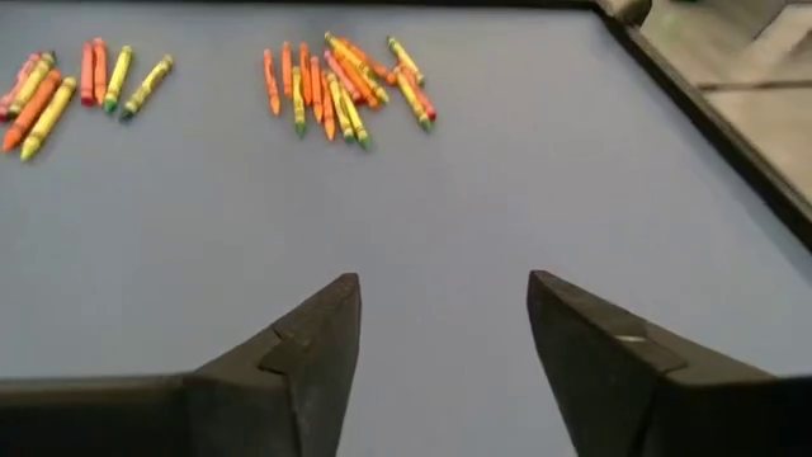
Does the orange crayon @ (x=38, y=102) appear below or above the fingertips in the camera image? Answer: Above.
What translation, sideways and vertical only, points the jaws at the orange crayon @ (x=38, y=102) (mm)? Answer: 303 millimetres left and 33 millimetres up.
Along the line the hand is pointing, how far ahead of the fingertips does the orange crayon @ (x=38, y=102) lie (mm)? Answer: Approximately 243 millimetres.
